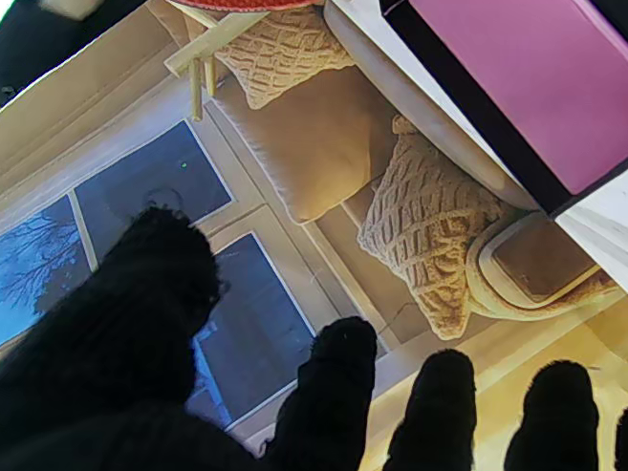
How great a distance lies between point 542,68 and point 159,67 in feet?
2.72

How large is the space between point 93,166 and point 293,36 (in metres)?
0.38

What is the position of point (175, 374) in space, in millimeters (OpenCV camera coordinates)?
(-19, 19, 73)

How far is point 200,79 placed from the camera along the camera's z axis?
55.8cm

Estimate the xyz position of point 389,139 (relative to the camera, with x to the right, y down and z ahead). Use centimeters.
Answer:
(10.1, -12.6, 68.3)

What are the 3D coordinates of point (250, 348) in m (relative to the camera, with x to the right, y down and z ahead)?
(-0.071, 0.131, 0.612)

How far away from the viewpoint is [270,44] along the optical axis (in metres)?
0.85

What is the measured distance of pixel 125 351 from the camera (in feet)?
0.23

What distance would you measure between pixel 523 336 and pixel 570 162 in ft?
1.08

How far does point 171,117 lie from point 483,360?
61.8cm

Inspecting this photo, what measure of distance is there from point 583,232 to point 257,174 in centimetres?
44.8

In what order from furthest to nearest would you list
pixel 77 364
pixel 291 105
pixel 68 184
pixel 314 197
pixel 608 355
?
pixel 68 184
pixel 291 105
pixel 314 197
pixel 608 355
pixel 77 364

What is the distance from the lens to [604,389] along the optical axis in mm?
456

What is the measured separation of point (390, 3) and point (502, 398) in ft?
1.25

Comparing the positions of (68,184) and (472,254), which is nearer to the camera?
(472,254)

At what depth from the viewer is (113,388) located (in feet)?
0.22

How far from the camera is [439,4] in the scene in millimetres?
244

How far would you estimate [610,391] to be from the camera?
1.486ft

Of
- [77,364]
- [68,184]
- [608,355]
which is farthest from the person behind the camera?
[68,184]

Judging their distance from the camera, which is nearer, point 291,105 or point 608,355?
point 608,355

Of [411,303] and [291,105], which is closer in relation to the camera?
[411,303]

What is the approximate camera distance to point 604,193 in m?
0.33

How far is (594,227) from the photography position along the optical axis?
1.254 feet
